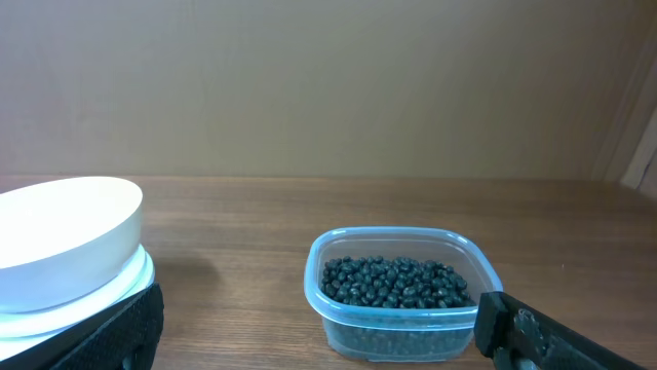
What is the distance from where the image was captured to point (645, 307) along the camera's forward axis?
0.341m

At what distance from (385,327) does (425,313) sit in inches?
1.20

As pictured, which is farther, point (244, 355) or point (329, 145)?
point (329, 145)

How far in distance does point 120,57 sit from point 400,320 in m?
0.602

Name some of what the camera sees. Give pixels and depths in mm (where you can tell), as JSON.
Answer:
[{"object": "clear plastic tub", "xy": [404, 339]}, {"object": "bowl", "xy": [62, 231], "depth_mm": 378}]

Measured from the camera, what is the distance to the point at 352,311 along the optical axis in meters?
0.244

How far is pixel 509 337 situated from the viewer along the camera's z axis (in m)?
0.084

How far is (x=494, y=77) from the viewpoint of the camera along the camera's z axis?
0.553m

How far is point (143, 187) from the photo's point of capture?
1.974 ft

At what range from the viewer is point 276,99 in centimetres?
58.2

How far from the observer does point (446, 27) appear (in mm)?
523

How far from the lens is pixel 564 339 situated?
0.217 ft

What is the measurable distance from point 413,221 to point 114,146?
564mm

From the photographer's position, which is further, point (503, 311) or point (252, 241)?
point (252, 241)

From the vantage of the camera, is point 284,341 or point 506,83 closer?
point 284,341

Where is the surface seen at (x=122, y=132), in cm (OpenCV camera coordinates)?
(-37.8, -9.8, 61.7)

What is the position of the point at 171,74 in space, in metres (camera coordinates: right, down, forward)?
(-0.263, -0.189, 0.569)

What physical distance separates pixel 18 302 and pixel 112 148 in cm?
43.3
